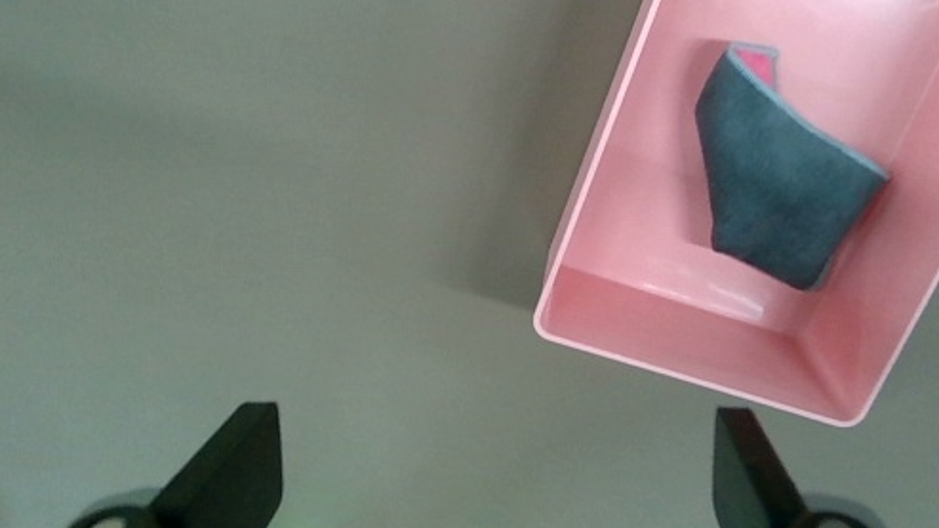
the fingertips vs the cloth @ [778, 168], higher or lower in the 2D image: lower
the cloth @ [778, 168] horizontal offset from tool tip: 18 cm to the right
